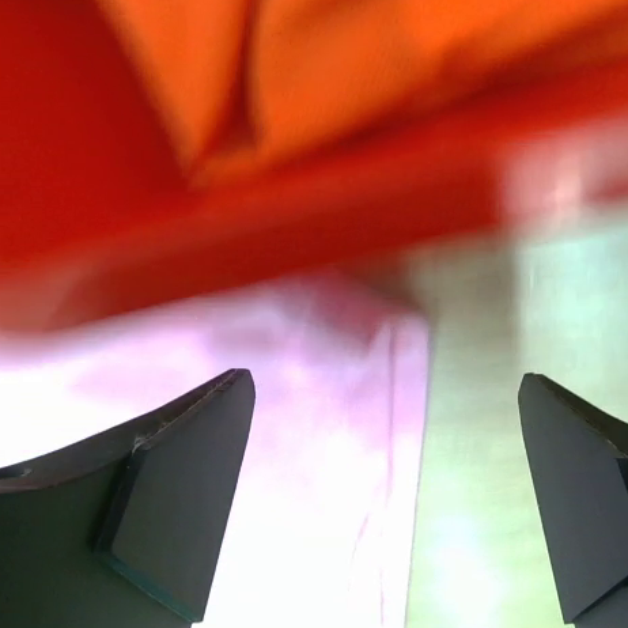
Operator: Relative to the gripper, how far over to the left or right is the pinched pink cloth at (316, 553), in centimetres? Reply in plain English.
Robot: The arm's lateral step to align the jaws with the pinched pink cloth at (316, 553) is 2.8 cm to the left.
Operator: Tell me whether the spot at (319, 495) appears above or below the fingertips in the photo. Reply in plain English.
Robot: In the photo, the spot at (319, 495) is below the fingertips.
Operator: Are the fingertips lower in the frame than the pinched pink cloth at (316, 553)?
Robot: No.
